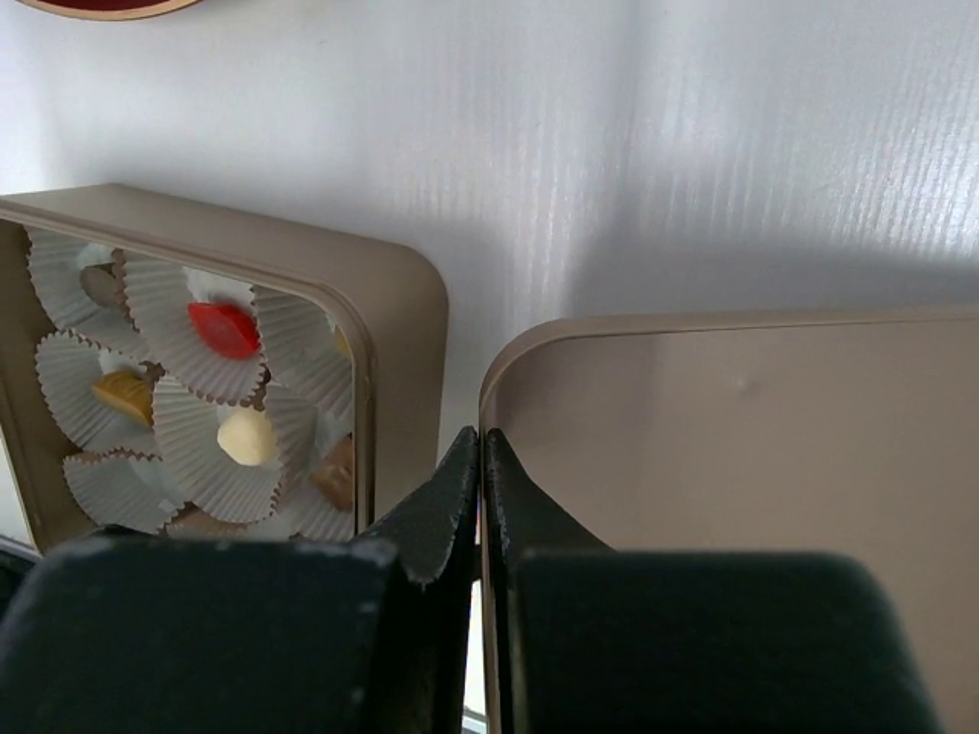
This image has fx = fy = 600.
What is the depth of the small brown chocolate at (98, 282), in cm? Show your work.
Actual span ≈ 1.9 cm
Edge pixels: (95, 264), (104, 306)
Span in the image = √((104 - 95)² + (306 - 264)²) = 43 px
Depth = focal length · actual span / span in the image = 600 · 1.9 / 43 = 26.5 cm
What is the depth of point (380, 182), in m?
0.215
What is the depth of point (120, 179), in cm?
25.8
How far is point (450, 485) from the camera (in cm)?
10.2
